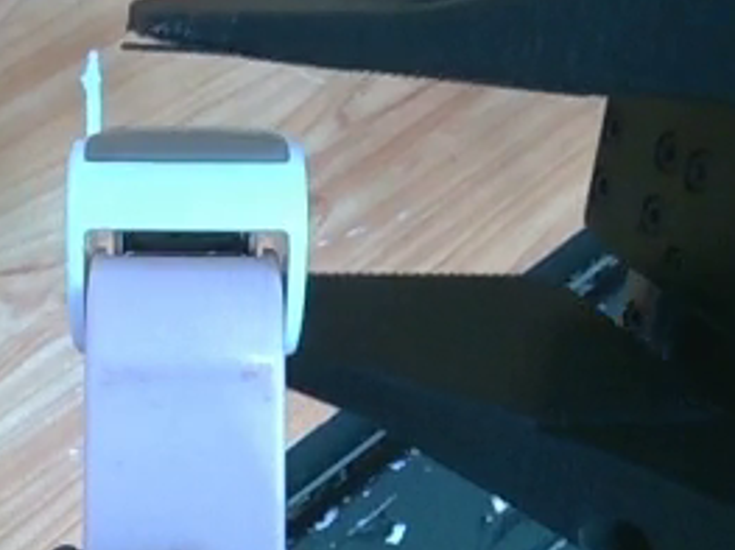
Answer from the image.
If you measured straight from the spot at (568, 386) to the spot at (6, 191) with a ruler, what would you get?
6.8 inches
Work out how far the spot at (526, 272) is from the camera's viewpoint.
15.4 inches
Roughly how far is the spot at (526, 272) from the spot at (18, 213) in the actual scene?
6.6 inches
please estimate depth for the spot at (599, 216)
8.3 inches
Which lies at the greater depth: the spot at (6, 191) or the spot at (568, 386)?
The spot at (6, 191)
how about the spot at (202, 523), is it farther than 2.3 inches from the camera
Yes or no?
Yes
